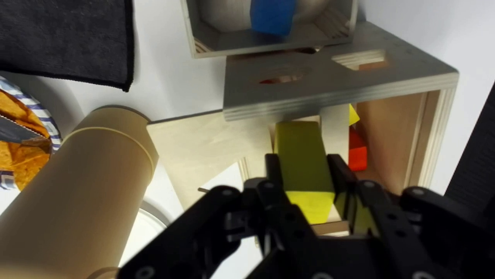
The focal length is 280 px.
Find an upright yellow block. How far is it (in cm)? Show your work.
Position in the image: (303, 154)
Edges: (292, 121), (315, 224)
Apparent size = sqrt((315 - 292)^2 + (224 - 121)^2) = 106 px
True size ≈ 6.4 cm
Depth = focal length * true size / apparent size = 280 * 6.4 / 106 = 16.9 cm
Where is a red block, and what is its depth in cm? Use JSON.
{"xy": [357, 154], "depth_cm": 28.3}
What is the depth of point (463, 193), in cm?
153.4
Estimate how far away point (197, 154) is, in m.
0.20
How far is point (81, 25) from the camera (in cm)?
26.8
